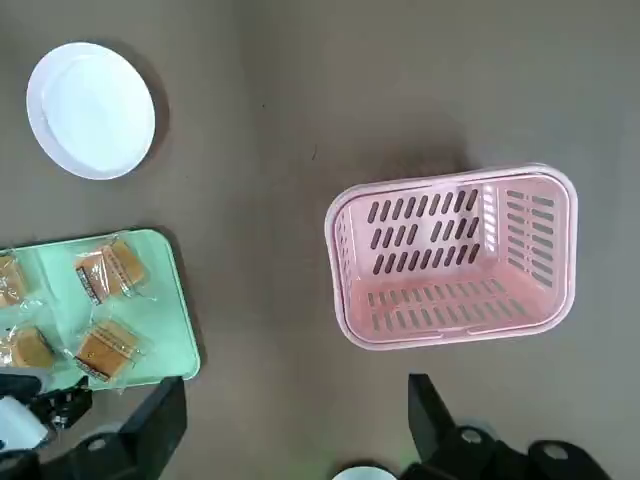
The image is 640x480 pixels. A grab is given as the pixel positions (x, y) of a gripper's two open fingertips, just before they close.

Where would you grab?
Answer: [[438, 153], [442, 203]]

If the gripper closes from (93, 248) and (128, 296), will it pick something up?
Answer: Yes

